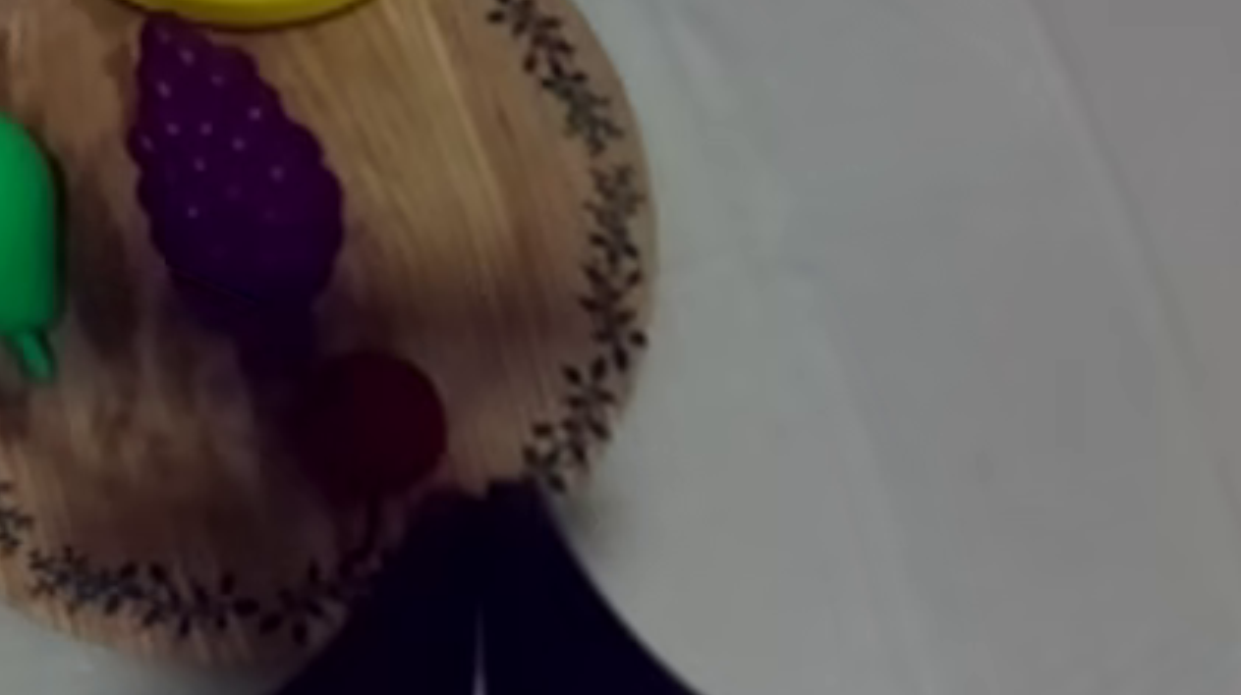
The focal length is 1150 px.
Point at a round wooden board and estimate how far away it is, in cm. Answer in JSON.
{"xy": [98, 484], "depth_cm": 35.5}
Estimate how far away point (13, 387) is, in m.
0.357
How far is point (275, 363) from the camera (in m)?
0.382
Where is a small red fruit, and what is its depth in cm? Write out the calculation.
Pixel: (366, 437)
Opposite edges: (296, 425), (443, 425)
Size in the image = 443 − 296 = 147 px
True size ≈ 4.6 cm
Distance from the camera = focal length × true size / size in the image = 1150 × 4.6 / 147 = 36.0 cm
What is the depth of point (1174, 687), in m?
0.436
